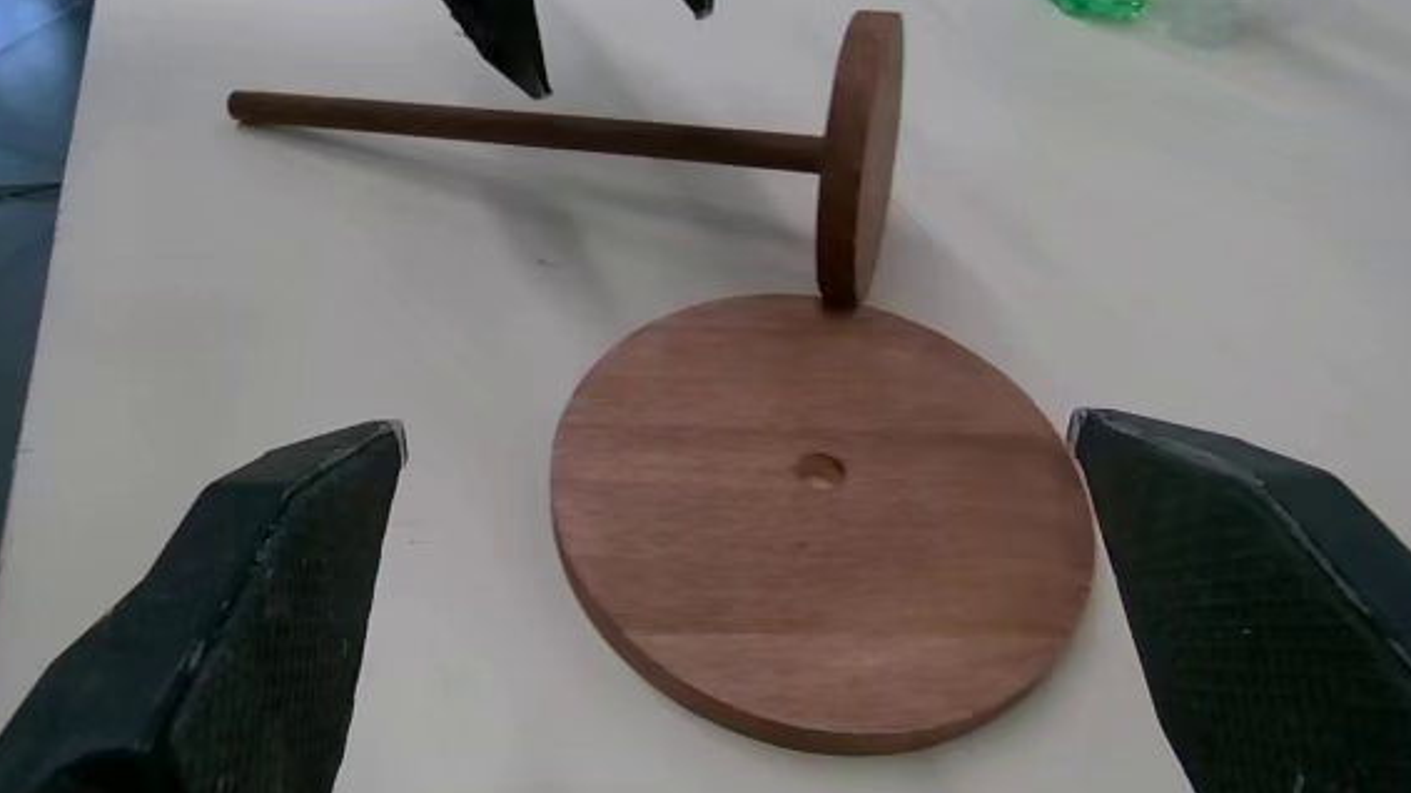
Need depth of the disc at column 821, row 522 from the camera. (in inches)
Approx. 10 in
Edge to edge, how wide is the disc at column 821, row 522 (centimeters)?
Approx. 14 cm
